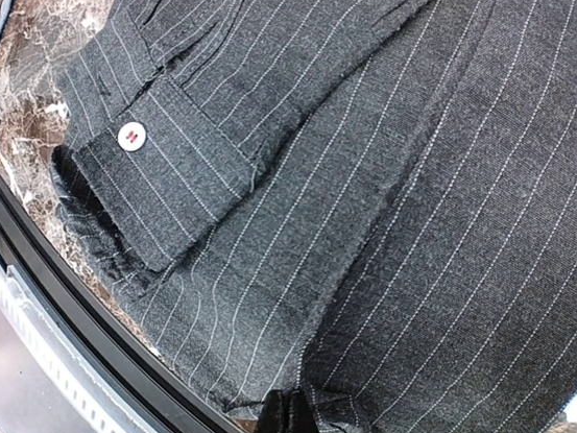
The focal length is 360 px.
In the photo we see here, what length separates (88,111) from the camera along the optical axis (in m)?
0.14

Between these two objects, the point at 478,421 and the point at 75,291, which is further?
the point at 75,291

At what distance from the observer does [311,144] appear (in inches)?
4.64

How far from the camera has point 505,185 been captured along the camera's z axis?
0.10 meters

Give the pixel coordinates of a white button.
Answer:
(129,137)

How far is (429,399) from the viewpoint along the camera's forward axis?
0.11 meters

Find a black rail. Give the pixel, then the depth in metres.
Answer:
(76,295), 0.196 metres

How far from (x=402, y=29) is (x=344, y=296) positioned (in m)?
0.09

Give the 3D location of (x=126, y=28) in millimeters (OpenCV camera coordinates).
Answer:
(-72, -84, 134)

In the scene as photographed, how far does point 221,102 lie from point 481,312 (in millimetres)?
115

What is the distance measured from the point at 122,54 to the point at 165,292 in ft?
0.36

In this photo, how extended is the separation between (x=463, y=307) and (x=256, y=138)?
89 mm

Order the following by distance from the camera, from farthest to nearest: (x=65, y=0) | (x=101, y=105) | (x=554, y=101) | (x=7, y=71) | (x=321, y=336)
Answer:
(x=7, y=71) → (x=65, y=0) → (x=101, y=105) → (x=321, y=336) → (x=554, y=101)

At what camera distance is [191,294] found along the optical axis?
0.15 meters

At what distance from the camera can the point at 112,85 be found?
0.459 ft

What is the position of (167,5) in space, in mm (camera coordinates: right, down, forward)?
(-51, -90, 128)

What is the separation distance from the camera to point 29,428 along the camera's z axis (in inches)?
11.65

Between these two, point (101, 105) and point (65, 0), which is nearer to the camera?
point (101, 105)

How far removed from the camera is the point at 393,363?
0.376 feet
